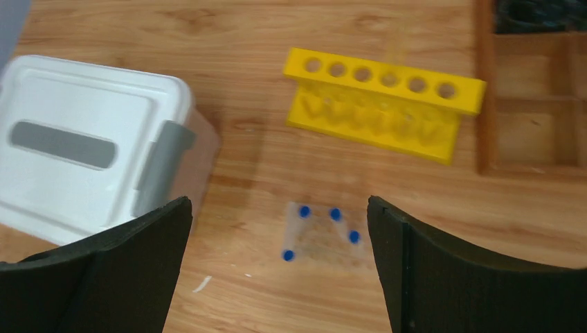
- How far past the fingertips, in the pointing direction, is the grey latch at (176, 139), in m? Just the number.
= 0.148
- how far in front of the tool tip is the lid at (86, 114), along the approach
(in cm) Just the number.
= 18.9
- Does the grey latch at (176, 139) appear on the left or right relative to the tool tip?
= left
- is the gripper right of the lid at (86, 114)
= yes
